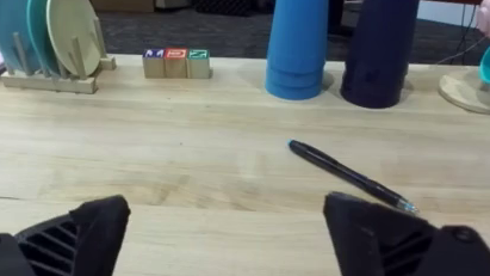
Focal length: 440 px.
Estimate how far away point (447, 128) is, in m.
0.503
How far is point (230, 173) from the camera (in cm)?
44.1
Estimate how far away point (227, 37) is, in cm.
278.8
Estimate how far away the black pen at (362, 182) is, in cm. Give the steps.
Actual size ≈ 14.4 cm
Edge pixels: (289, 142), (418, 212)
Size in pixels = √((418 − 289)² + (212 − 142)²) = 147 px
Distance = focal length × actual size ÷ size in pixels = 440 × 14.4 ÷ 147 = 43.1 cm
